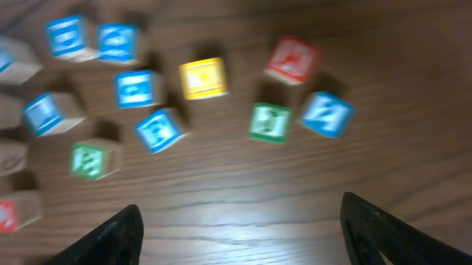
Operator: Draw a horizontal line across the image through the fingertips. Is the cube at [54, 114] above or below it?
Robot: above
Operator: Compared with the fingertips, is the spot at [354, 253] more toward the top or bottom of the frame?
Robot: bottom
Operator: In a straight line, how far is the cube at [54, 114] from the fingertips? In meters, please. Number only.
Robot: 0.213
